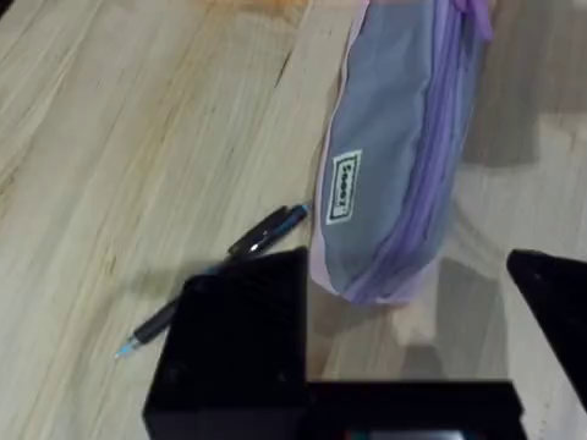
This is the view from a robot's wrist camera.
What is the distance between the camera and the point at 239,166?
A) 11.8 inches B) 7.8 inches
A
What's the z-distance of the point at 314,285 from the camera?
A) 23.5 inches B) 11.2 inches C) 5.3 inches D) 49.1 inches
B
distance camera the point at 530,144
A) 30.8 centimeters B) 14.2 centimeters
A
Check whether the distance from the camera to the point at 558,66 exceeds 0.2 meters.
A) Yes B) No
A
